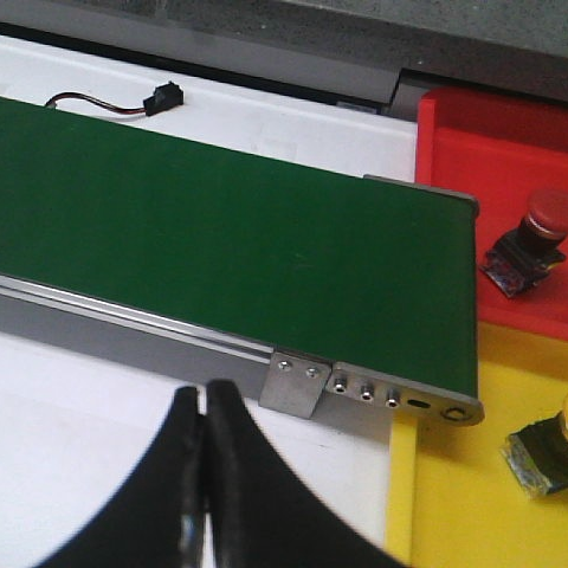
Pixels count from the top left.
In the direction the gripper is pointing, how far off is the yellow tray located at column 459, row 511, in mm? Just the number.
165

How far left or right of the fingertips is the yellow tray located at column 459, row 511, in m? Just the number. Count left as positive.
-0.147

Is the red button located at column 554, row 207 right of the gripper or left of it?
right

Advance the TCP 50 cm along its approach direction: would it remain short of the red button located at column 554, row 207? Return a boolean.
false

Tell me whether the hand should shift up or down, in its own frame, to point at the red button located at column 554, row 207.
down

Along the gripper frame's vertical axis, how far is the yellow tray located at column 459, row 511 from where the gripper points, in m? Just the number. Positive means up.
-0.176

